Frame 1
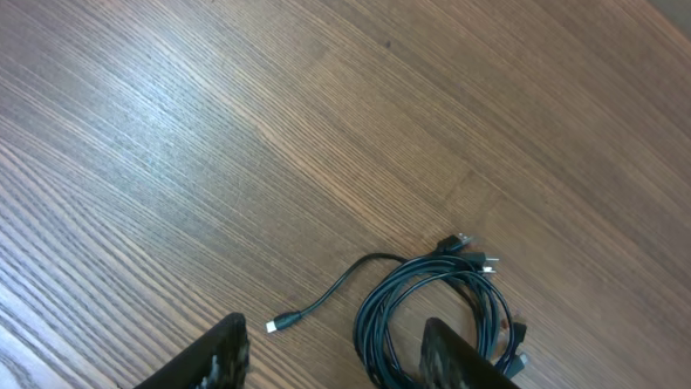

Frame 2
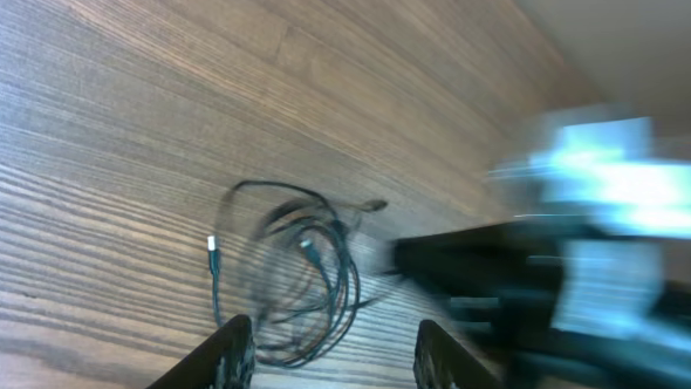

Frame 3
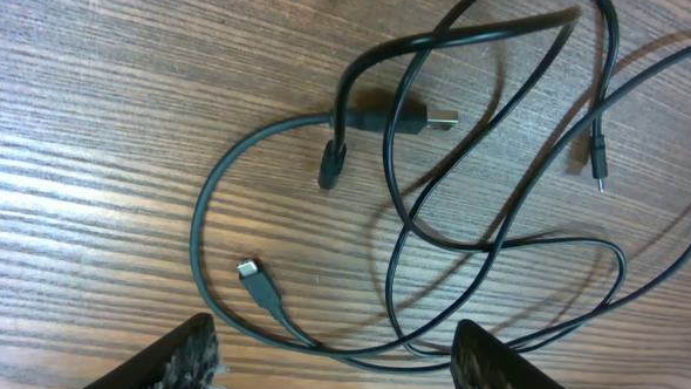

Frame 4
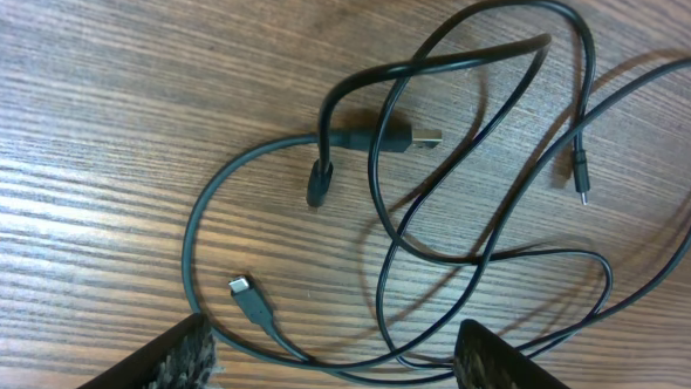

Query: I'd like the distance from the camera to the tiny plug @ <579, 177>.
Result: About 0.193 meters
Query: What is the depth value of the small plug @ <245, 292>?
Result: About 0.178 meters
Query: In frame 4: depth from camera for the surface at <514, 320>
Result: About 0.246 meters
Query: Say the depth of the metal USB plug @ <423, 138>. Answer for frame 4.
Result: About 0.166 meters
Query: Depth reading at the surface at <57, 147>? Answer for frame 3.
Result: About 0.133 meters
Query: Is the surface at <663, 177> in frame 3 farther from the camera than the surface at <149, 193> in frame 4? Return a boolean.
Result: True
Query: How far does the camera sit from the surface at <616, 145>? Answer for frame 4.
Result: About 0.198 meters
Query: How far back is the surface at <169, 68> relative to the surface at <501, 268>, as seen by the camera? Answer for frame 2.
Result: About 0.142 meters
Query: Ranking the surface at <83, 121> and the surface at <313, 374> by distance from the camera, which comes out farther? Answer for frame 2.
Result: The surface at <313, 374>
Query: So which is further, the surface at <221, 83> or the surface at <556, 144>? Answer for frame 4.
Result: The surface at <556, 144>
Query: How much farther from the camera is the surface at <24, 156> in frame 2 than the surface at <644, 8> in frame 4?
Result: 0.100 meters
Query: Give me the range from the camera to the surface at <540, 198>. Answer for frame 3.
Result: About 0.199 meters
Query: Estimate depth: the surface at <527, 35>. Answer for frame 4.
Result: About 0.158 meters
